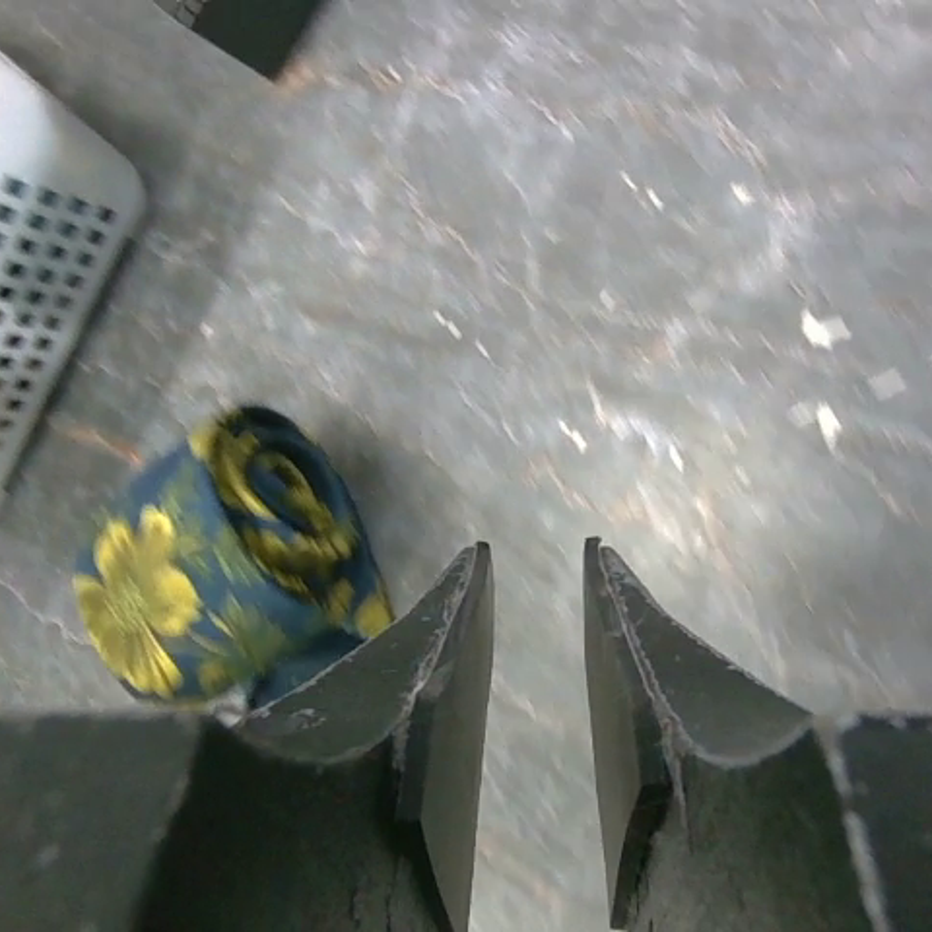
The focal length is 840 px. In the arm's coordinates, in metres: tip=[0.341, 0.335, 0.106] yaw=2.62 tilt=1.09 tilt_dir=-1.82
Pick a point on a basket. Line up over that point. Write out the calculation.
Basket: pixel (2, 195)
Spot straight below the gripper: (696, 571)
Offset right in the picture ≈ -0.228 m
Offset up in the picture ≈ 0.134 m
Picture right, in the arm's axes = (cos(yaw), sin(yaw)) = (cos(2.62), sin(2.62)) = (-0.867, 0.498)
Picture up, in the arm's axes = (-sin(yaw), cos(yaw)) = (-0.498, -0.867)
Move = offset right × picture right + offset up × picture up = -0.228 × (-0.867, 0.498) + 0.134 × (-0.498, -0.867) = (0.131, -0.230) m
New position = tip + move = (0.341, 0.335) + (0.131, -0.230) = (0.472, 0.105) m
Distance to move = √(0.131² + (-0.230)²) = 0.265 m
Already lined up (within 0.02 m)? 0.265 ≥ 0.02, so no
